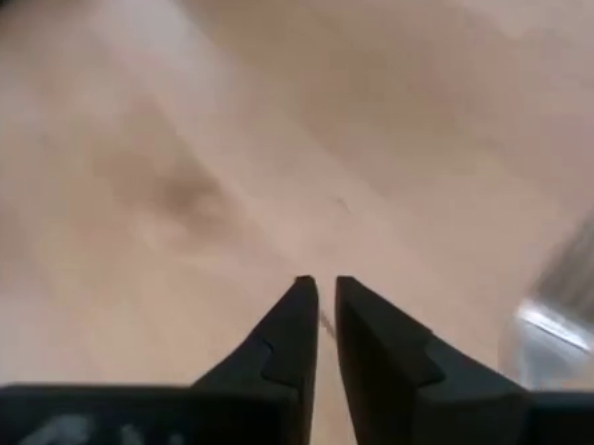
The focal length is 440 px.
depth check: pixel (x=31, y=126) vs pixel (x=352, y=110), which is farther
pixel (x=31, y=126)
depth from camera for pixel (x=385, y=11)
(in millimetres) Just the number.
216
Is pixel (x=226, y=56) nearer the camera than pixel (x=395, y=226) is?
No
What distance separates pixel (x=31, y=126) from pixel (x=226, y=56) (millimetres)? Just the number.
120
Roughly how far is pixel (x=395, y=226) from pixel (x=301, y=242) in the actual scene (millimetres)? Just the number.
40
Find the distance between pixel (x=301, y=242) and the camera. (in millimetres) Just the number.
189
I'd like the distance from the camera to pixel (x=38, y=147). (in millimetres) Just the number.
235
